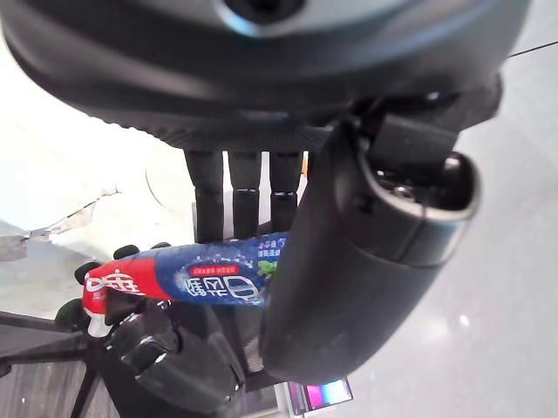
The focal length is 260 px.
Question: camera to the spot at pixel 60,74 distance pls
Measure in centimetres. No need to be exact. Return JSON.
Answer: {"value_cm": 5}

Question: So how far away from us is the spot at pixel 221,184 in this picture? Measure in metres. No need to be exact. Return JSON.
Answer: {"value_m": 0.13}

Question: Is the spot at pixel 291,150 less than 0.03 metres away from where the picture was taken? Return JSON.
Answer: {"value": false}

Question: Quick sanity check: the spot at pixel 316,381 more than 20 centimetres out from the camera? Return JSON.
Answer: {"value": false}

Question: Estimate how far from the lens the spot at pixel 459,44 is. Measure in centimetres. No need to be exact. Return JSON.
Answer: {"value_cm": 4}

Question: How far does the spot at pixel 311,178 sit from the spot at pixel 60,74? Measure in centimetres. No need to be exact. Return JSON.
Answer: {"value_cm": 6}

